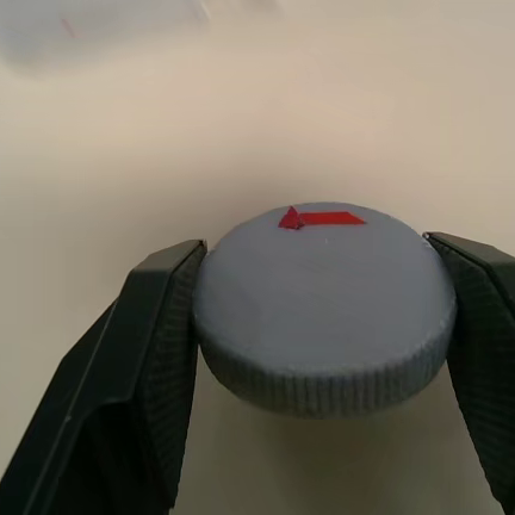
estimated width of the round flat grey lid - 0.044 m.
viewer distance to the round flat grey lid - 0.077 m.
